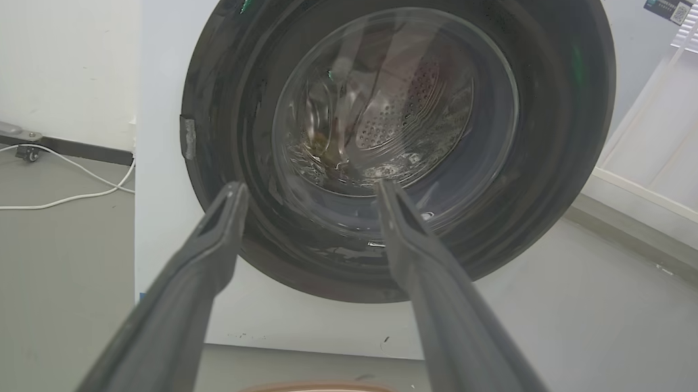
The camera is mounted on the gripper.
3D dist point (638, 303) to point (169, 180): 1483 mm
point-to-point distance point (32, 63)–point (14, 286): 641 mm
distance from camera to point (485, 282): 595 mm
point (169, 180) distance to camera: 403 mm
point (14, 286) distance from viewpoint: 594 mm
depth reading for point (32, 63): 814 mm
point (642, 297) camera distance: 1224 mm
